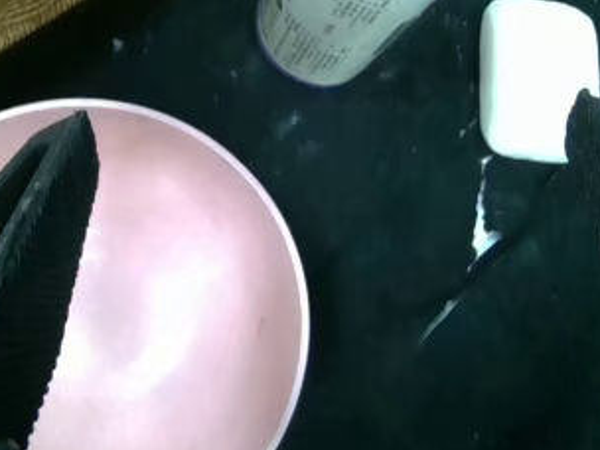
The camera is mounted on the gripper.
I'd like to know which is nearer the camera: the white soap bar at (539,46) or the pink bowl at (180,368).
The pink bowl.

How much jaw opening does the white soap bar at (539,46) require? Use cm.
Something like 6 centimeters.

